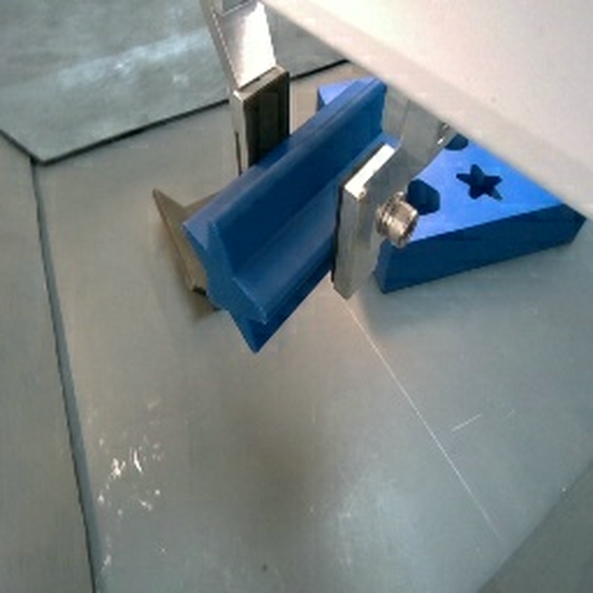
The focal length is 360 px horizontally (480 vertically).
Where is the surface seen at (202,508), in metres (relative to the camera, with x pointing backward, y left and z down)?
(-0.258, 0.062, 0.114)

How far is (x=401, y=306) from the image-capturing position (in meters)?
0.348

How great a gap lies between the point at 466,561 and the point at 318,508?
0.102m

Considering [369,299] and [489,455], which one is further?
[369,299]

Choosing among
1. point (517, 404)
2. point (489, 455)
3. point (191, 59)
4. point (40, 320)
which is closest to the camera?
point (489, 455)

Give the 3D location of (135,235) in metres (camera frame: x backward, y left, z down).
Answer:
(-0.398, 0.170, -0.051)

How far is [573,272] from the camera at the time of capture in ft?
1.213

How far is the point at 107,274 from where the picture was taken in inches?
14.55

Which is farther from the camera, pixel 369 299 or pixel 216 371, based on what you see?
pixel 369 299

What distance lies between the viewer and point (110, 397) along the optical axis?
0.987 ft

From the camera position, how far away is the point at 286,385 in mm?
307

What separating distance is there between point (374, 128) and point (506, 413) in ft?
0.770

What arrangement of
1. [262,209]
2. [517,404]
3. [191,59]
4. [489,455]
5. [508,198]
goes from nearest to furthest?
[262,209] → [489,455] → [517,404] → [508,198] → [191,59]

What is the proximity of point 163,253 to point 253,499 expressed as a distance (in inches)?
8.59

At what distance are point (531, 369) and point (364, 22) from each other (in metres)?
0.325

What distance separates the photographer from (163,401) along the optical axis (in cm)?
29.9

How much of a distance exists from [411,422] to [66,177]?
452 mm

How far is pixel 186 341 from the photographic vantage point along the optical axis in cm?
32.8

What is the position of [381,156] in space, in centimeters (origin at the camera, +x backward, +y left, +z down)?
(-10.6, -2.7, -3.1)

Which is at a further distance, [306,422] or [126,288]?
[126,288]

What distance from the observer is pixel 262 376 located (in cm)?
31.1

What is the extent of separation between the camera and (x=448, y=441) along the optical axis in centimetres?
28.2
